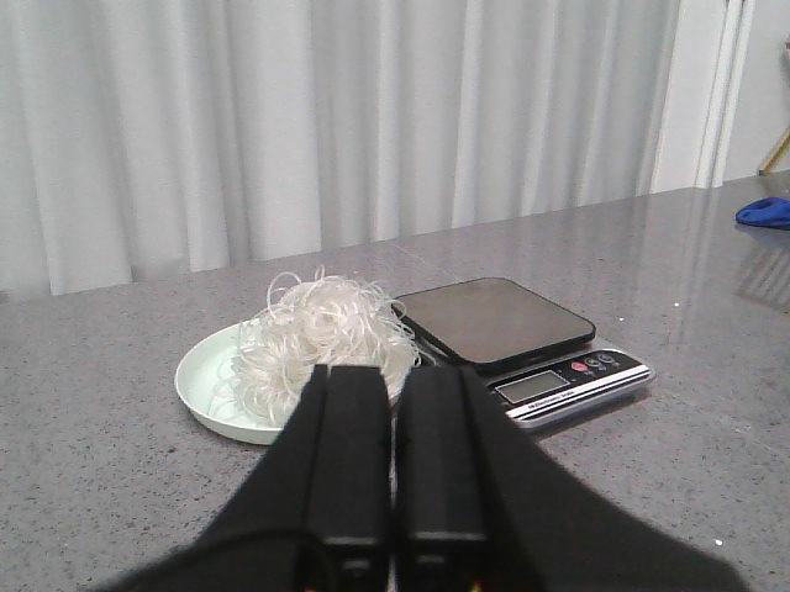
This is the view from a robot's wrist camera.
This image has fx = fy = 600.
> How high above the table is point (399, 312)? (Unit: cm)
about 4cm
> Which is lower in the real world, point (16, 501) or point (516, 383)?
point (16, 501)
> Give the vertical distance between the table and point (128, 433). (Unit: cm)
about 0cm
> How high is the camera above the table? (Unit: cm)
about 26cm
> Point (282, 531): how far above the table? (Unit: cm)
about 20cm
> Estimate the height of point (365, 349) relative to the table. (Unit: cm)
about 6cm
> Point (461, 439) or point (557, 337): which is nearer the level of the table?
point (557, 337)
